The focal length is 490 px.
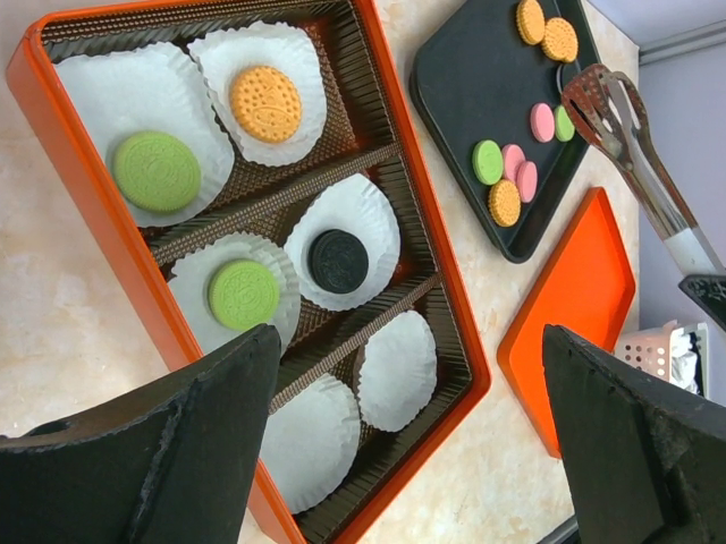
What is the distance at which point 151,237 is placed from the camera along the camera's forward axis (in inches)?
10.86

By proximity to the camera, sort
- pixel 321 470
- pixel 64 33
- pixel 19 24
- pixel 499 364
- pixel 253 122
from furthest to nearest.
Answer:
1. pixel 499 364
2. pixel 321 470
3. pixel 253 122
4. pixel 19 24
5. pixel 64 33

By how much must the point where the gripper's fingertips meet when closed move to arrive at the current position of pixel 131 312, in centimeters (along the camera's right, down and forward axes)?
(-14.1, 0.3, 13.2)

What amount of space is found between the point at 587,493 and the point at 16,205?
27.1cm

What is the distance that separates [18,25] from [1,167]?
0.227 ft

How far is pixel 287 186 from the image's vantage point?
0.967 feet

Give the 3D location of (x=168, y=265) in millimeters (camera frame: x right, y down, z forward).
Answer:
(-101, -3, 267)

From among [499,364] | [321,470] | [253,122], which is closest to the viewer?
[253,122]

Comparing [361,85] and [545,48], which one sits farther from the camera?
[545,48]

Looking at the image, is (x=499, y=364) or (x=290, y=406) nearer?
(x=290, y=406)

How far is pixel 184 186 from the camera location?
285 millimetres

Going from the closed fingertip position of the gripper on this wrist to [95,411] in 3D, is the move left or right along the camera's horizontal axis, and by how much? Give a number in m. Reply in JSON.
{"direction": "left", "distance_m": 0.060}

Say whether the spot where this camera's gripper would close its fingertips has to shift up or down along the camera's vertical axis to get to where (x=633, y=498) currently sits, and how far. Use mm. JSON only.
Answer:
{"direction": "down", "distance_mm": 22}

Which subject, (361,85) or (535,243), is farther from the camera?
(535,243)

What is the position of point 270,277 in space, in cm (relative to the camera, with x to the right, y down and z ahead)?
(-5.8, 0.3, 32.1)

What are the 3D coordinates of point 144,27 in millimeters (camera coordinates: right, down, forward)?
(-106, -119, 247)

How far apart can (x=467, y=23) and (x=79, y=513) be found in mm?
515

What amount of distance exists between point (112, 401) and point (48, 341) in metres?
0.197

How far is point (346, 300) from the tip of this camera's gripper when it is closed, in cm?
21.0

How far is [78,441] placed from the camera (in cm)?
6.6

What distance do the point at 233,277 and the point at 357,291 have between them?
9.6 centimetres

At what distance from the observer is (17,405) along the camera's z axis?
249 mm

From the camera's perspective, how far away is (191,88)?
28.6 centimetres

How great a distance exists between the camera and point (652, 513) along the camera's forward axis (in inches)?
3.03

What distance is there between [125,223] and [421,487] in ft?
1.106

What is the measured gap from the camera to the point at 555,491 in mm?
594

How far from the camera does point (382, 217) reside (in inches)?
14.80
